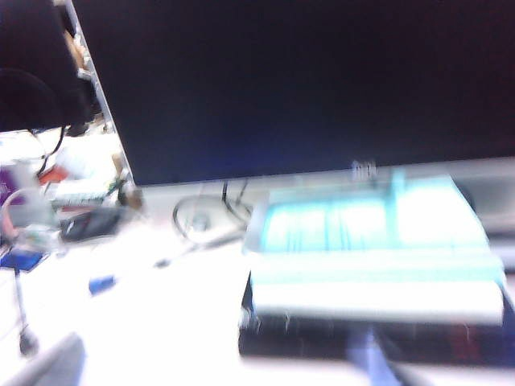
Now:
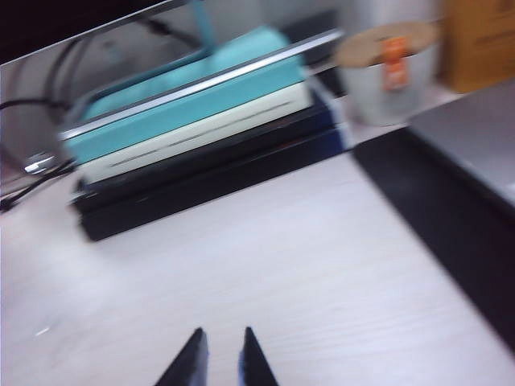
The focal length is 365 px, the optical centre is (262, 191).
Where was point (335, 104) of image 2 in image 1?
out of view
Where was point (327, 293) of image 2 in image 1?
out of view
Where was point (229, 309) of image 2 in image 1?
out of view
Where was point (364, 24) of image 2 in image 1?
out of view
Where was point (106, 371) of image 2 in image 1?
out of view
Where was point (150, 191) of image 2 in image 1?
[308, 347]
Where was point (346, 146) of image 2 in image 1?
out of view
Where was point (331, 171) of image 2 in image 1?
out of view
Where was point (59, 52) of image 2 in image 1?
hidden
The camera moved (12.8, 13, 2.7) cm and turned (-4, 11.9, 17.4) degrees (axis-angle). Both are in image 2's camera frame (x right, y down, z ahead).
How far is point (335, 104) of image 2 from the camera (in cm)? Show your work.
In image 1: out of view, so can't triangulate
Depth by eye ≈ 38.2 cm
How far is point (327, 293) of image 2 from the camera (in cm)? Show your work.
In image 1: out of view, so can't triangulate
Depth by eye ≈ 25.4 cm
